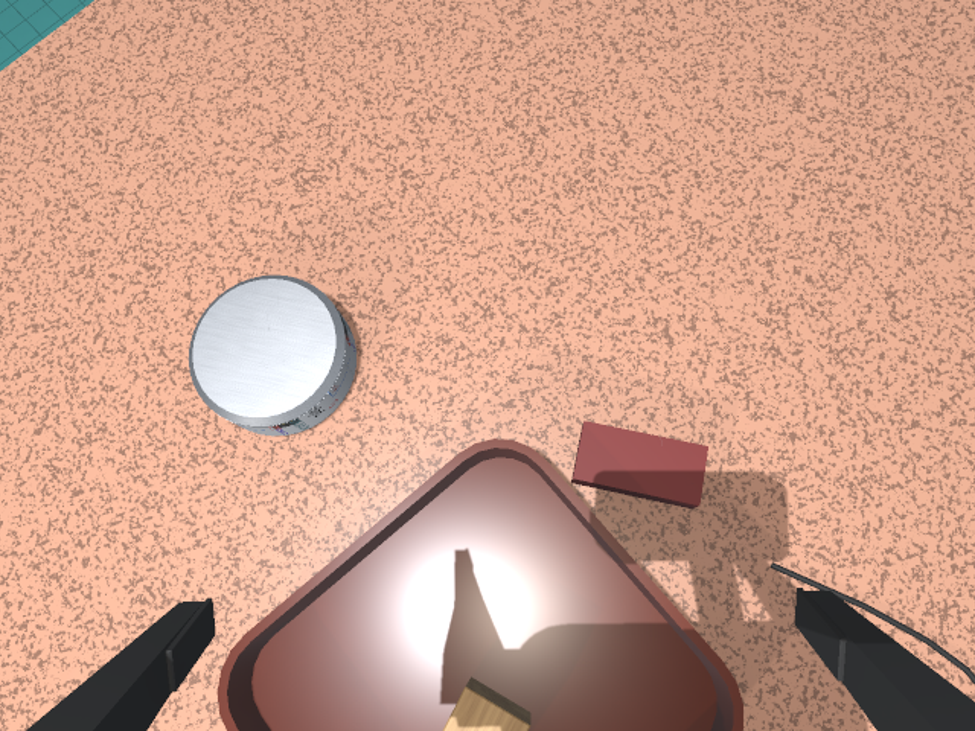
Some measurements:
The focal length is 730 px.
1. What distance along the pointing axis separates the jaws from the can (metres)?
0.254 metres.
2. Approach-axis distance from fingertips to the tray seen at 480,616, please. Answer in metres.
0.220 metres.
3. Looking at the gripper, is the block seen at 640,465 off to its left or its right?
Right.
4. Vertical misalignment, gripper frame, to the can: how much and which way (metres)?
Up by 0.005 metres.
5. What's the forward offset of the block seen at 640,465 from the fingertips along the tool axis (metres)?
0.235 metres.
6. Please say distance from gripper finger tip until the surface at 846,140. Answer in metres.
0.413 metres.
7. For alignment with the tray, how should the TCP move across and up or down in its own frame (metres)?
Left by 0.009 metres; down by 0.124 metres.
